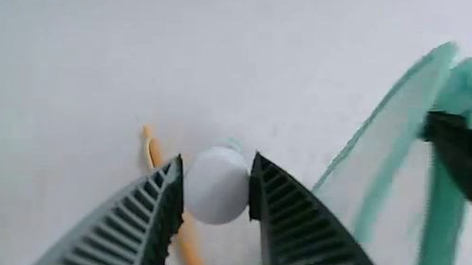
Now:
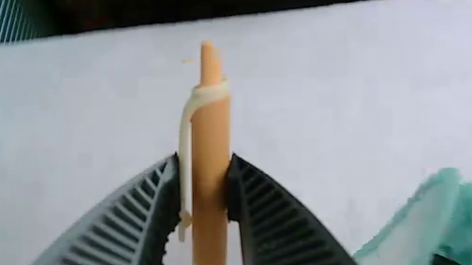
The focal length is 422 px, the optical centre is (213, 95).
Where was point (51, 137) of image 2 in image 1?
[11, 64]
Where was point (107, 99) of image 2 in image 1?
[73, 29]
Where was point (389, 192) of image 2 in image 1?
[354, 122]
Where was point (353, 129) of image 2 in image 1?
[322, 64]
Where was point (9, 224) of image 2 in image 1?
out of view
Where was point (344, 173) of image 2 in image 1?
[311, 104]
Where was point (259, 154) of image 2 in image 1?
[228, 85]
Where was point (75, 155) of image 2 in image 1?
[36, 82]
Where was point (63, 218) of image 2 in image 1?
[20, 142]
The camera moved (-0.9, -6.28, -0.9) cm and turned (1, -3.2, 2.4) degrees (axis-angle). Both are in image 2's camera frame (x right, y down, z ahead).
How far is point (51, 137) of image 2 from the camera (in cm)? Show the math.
Match in image 1: (11, 64)
Lens distortion: small
Without the rotation = (11, 64) rotated by (-1, 3.2, -2.4) degrees = (38, 80)
Disparity in y = 80 - 137 = -57 px
Pixels from centre = 80 - 95 = -15 px
Depth = (focal length · move down - pixels from centre · move ahead) / disparity = (422 · (-6.28) - (-15) · (-0.9)) / (-57) = (-2650.16 - 13.5) / (-57) = -2663.66 / (-57) = 46.7 cm
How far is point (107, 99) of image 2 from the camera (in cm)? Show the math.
Match in image 1: (73, 29)
Lens distortion: small
Without the rotation = (73, 29) rotated by (-1, 3.2, -2.4) degrees = (97, 43)
Disparity in y = 43 - 99 = -56 px
Pixels from centre = 43 - 95 = -52 px
Depth = (focal length · move down - pixels from centre · move ahead) / disparity = (422 · (-6.28) - (-52) · (-0.9)) / (-56) = (-2650.16 - 46.8) / (-56) = -2696.96 / (-56) = 48.2 cm
